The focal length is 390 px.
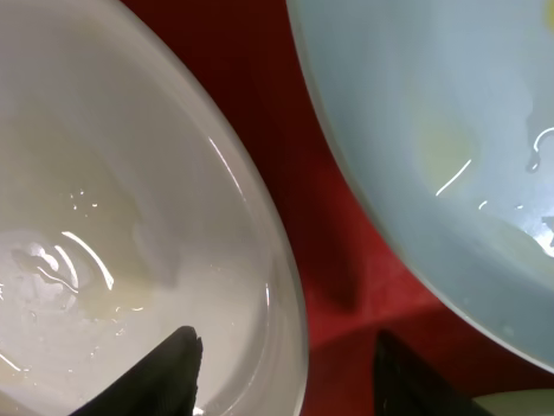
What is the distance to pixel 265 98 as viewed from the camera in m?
0.091

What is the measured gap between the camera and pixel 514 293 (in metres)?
0.086

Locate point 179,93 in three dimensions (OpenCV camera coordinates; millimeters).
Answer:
(-23, -27, 90)

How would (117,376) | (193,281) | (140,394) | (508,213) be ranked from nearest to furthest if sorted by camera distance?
(140,394) < (508,213) < (193,281) < (117,376)

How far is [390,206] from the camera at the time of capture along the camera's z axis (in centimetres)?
7.8

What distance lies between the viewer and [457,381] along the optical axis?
0.107 metres

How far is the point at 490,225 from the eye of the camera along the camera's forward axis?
0.086 m

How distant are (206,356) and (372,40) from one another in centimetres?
10.0

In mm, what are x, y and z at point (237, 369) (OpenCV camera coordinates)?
(-12, 50, 119)

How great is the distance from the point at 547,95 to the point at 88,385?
0.164m

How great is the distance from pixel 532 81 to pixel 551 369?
0.059 metres

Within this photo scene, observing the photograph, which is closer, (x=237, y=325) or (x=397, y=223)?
(x=397, y=223)

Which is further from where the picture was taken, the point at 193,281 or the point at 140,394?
the point at 193,281

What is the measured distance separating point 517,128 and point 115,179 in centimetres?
9.6

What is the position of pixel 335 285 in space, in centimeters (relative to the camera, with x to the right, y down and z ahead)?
(1.6, 2.1, 10.5)

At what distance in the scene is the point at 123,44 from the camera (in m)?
0.088

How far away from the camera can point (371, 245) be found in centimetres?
9.9

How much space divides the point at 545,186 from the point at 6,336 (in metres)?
0.173

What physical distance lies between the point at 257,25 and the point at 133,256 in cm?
7.2

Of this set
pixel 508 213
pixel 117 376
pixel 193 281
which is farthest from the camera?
pixel 117 376

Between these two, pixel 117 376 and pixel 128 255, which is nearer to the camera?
pixel 128 255

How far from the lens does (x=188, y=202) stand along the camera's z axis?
10.1cm

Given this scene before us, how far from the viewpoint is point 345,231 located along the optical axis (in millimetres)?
99
